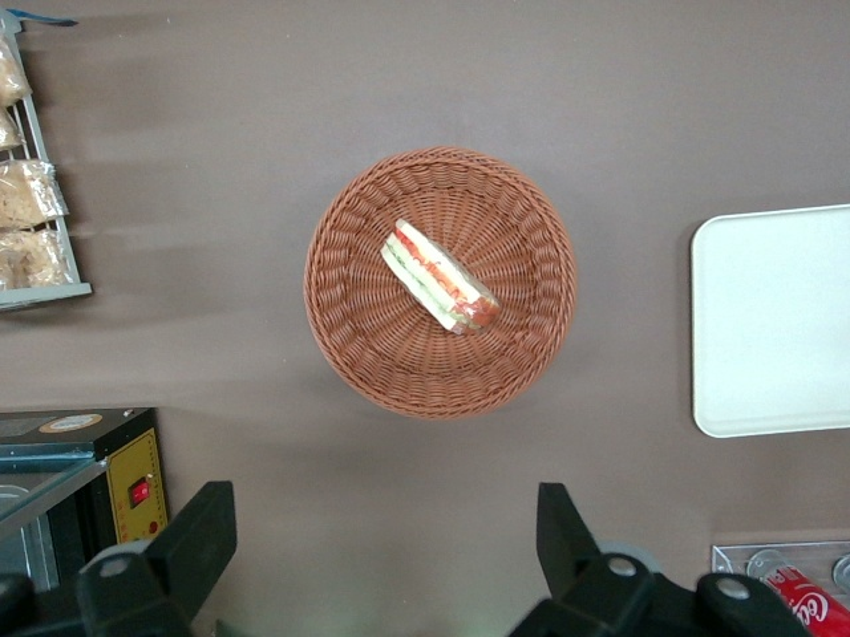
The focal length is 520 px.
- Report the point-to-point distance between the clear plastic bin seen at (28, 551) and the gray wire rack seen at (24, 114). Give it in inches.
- Best guess: 18.7 inches.
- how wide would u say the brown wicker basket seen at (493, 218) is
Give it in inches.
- Looks like 11.5 inches.
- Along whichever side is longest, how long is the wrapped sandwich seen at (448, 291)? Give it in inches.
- It's about 5.4 inches long.
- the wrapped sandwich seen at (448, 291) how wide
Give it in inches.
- I'd say 2.1 inches.
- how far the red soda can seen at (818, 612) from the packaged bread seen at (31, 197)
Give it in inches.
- approx 38.4 inches
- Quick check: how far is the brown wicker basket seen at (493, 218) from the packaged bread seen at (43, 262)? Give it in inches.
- Approximately 20.0 inches.
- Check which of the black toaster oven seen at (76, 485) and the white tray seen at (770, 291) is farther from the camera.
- It would be the white tray.
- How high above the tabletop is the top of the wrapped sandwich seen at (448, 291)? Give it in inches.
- Its top is 5.0 inches up.
